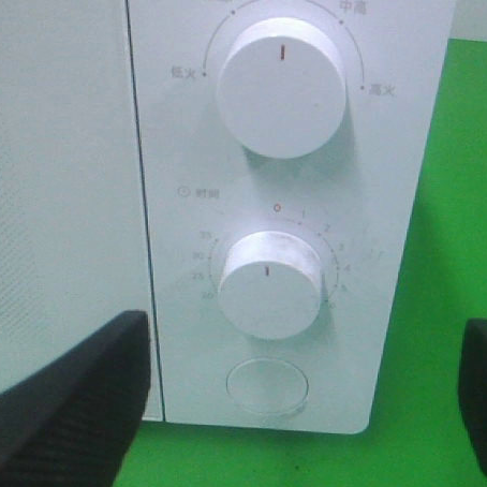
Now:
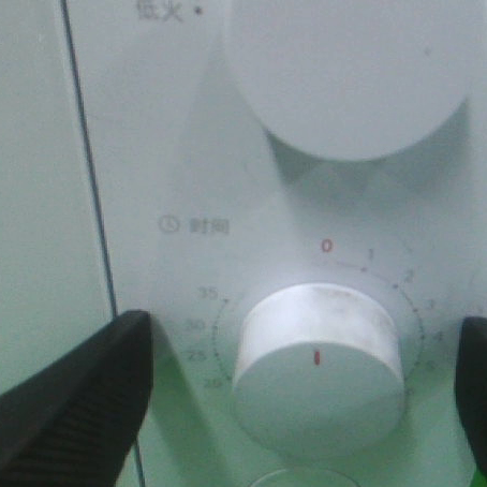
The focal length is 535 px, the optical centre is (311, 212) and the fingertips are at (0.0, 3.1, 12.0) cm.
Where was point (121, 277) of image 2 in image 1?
[154, 224]
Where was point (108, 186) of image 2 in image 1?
[150, 167]
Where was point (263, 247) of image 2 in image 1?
[239, 207]
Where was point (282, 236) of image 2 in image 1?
[250, 201]
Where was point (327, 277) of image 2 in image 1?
[277, 227]
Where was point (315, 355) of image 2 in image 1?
[266, 270]
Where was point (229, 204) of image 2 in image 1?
[219, 181]
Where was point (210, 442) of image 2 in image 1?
[205, 334]
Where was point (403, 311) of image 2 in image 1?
[325, 251]
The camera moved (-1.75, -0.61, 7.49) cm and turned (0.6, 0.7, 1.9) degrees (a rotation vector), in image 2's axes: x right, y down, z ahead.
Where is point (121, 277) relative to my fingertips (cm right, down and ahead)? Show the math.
Same point in image 1: (154, 224)
Lens distortion: small
Without the rotation = (154, 224) rotated by (-0.6, -0.7, -1.9) degrees = (147, 235)
Shift in y = 235 - 277 = -42 px
Pixels from centre = 235 - 212 = 23 px
Depth = (focal length × move down - pixels from centre × move ahead) / shift = (535 × (-0.61) - 23 × 7.49) / (-42) = (-326.35 - 172.27) / (-42) = -498.62 / (-42) = 11.9 cm
Right of the camera = (x - centre x) × depth / focal length = (121 - 311) × 11.9 / 535 = -4.2 cm
Down from the camera = (y - centre y) × depth / focal length = (277 - 212) × 11.9 / 535 = 1.4 cm
From the fingertips = (right, down, depth) - fingertips = (-4.2, 1.4, 11.9) - (0.0, 3.1, 12.0) = (-4.2, -1.7, -0.1) cm
Between the fingers? maybe
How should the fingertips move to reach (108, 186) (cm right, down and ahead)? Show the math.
Same point in image 1: (150, 167)
Lens distortion: small
Without the rotation = (150, 167) rotated by (-0.6, -0.7, -1.9) degrees = (142, 178)
Shift in x = 142 - 108 = 34 px
Pixels from centre = 142 - 311 = -169 px
Depth = (focal length × move right - pixels from centre × move ahead) / shift = (535 × (-1.75) - (-169) × 7.49) / 34 = (-936.25 - (-1265.81)) / 34 = 329.56 / 34 = 9.7 cm
Right of the camera = (x - centre x) × depth / focal length = (108 - 311) × 9.7 / 535 = -3.7 cm
Down from the camera = (y - centre y) × depth / focal length = (186 - 212) × 9.7 / 535 = -0.5 cm
From the fingertips = (right, down, depth) - fingertips = (-3.7, -0.5, 9.7) - (0.0, 3.1, 12.0) = (-3.7, -3.6, -2.3) cm
Between the fingers? no
